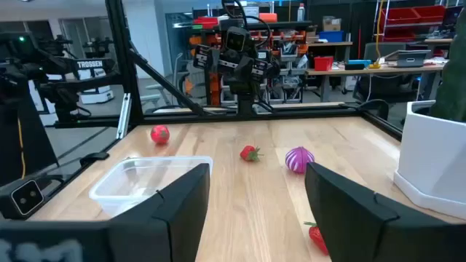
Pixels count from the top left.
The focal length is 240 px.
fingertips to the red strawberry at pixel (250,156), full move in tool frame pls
right: 2.3 cm; down: 16.5 cm; forward: 35.3 cm
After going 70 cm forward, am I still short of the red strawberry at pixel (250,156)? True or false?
false
